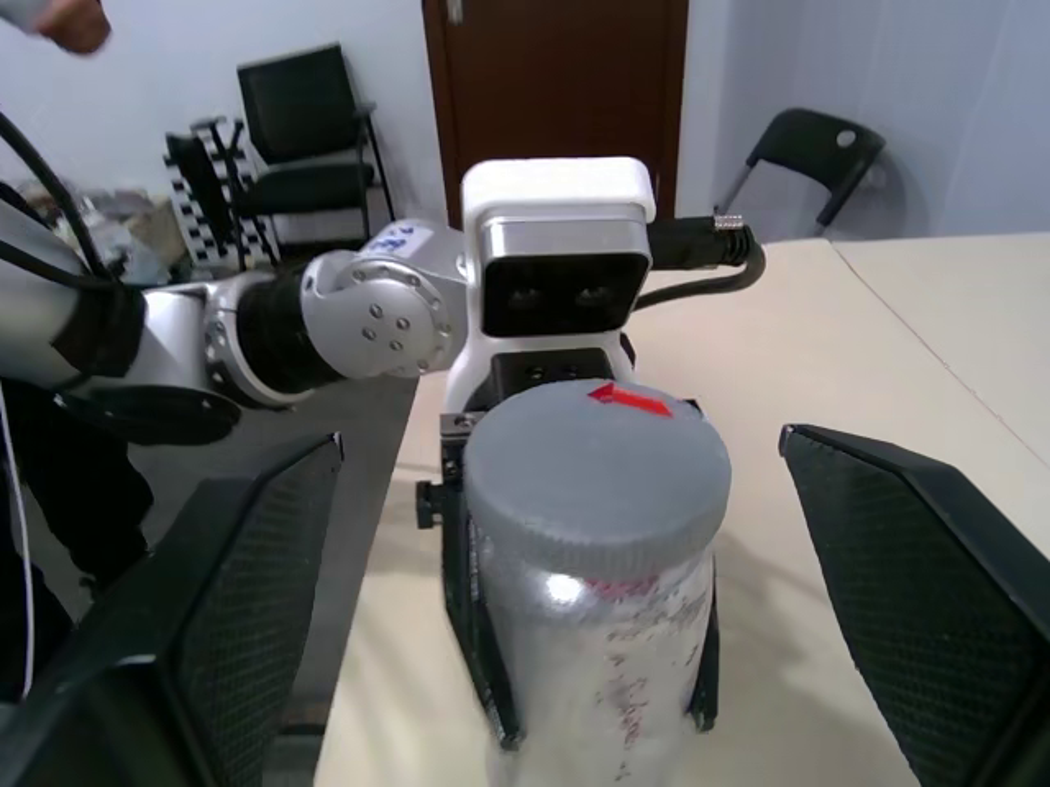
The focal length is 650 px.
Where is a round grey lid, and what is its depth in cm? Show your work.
Location: (596, 479)
Edges: (465, 466), (726, 493)
Apparent size = √((726 - 465)² + (493 - 466)²) = 262 px
Physical size ≈ 4.6 cm
Depth = focal length · physical size / apparent size = 650 · 4.6 / 262 = 11.4 cm
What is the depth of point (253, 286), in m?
0.297
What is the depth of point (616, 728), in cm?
12.6
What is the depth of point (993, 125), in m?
1.018
